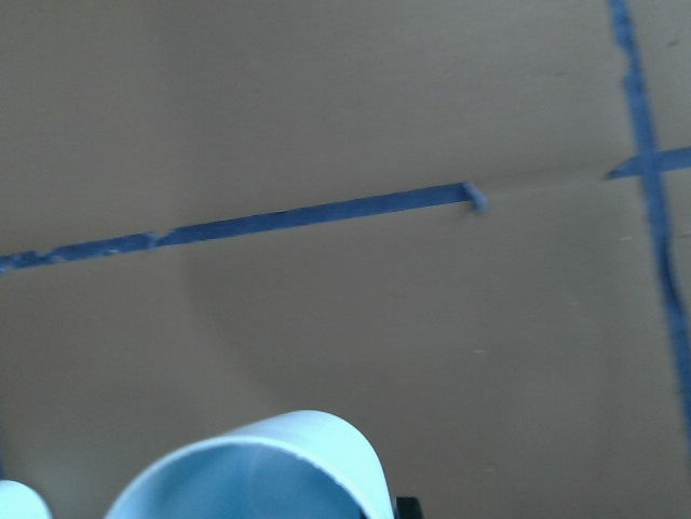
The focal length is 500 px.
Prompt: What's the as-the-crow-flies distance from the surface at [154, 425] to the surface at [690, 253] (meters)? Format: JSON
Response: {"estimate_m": 0.300}

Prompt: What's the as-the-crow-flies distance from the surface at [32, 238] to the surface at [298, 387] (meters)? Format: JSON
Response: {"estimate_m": 0.186}

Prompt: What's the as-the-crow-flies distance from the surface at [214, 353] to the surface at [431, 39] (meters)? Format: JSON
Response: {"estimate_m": 0.210}

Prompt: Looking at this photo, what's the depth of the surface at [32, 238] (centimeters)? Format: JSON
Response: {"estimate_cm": 30.3}

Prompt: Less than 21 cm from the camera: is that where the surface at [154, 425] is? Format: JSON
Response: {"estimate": false}

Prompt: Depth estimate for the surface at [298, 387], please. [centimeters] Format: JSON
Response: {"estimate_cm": 27.7}

